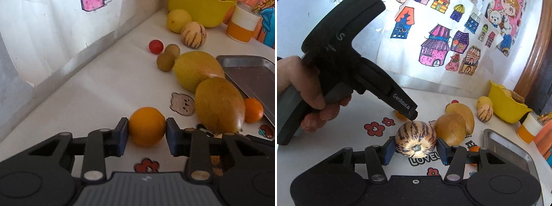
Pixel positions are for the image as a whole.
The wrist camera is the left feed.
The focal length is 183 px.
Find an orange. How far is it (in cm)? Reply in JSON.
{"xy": [147, 127], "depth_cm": 13.6}
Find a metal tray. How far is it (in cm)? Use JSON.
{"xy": [266, 85], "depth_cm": 31.0}
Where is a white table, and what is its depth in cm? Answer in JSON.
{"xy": [86, 95], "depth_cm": 19.4}
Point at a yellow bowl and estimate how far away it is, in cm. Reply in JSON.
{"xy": [195, 6], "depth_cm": 41.6}
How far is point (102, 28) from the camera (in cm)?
23.1
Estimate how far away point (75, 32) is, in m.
0.178
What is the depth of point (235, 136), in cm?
9.0
